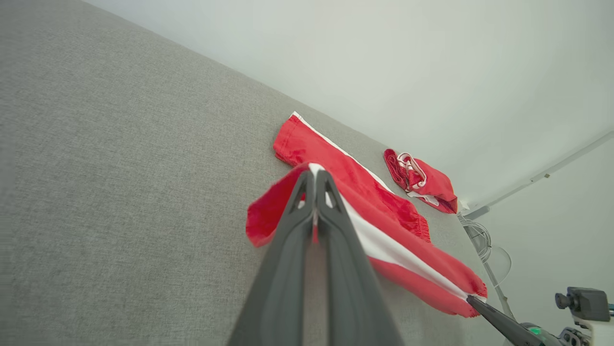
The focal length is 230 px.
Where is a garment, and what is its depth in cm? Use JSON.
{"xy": [425, 183], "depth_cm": 47.9}
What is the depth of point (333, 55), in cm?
58.1
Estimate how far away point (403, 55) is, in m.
0.61
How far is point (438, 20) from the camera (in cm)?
55.8
